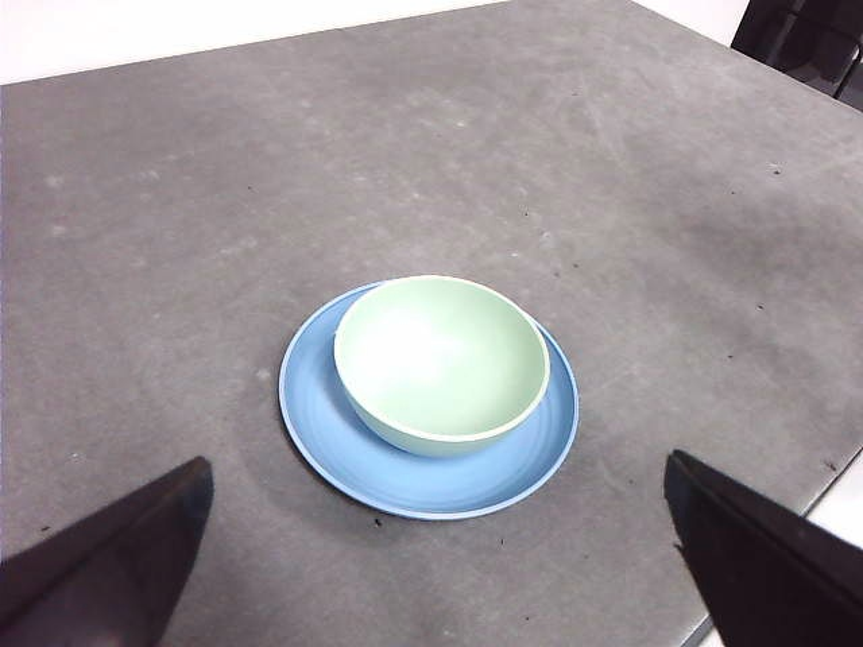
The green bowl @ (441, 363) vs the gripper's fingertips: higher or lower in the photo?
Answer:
In the photo, the green bowl @ (441, 363) appears higher than the gripper's fingertips.
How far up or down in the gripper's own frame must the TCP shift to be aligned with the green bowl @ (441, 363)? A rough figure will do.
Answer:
You'd move 4 inches down.
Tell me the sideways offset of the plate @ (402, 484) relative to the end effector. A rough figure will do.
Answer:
Left 1 inch.
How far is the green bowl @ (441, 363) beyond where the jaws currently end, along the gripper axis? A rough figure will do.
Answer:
Roughly 12 inches.
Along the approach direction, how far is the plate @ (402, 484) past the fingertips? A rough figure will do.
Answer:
Roughly 9 inches.
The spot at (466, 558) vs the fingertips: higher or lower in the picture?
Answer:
In the picture, the spot at (466, 558) appears lower than the fingertips.
